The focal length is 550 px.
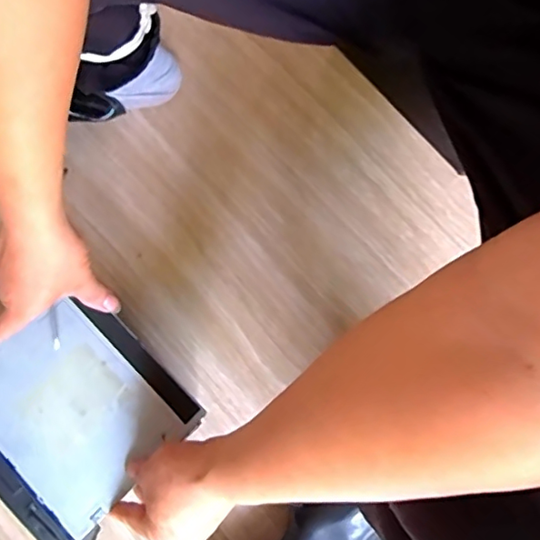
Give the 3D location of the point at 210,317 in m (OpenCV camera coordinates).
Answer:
(-0.069, 0.054, 0.626)

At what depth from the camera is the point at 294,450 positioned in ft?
0.93

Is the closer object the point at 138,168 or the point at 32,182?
the point at 32,182

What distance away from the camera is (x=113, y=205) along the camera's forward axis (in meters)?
0.64

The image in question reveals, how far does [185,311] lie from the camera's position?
622 mm

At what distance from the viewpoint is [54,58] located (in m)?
0.29

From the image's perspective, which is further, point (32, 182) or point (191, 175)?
point (191, 175)

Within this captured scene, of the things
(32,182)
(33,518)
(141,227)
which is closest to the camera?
(32,182)

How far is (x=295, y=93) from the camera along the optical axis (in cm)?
69.6

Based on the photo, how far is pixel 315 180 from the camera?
0.68 meters

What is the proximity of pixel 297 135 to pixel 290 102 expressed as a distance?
0.04 m

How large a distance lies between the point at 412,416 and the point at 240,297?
0.42 metres

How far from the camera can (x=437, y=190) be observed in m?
0.69

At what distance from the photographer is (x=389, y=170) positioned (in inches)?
26.94

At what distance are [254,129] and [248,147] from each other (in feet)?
0.09

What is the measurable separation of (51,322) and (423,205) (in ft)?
1.46

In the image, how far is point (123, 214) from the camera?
0.64 m

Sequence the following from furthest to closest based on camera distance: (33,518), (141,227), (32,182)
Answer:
(141,227), (33,518), (32,182)

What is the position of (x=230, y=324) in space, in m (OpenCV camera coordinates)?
(-0.047, 0.061, 0.631)

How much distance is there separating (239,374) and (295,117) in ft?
1.05

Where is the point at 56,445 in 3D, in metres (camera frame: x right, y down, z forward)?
(-0.189, 0.155, 0.467)
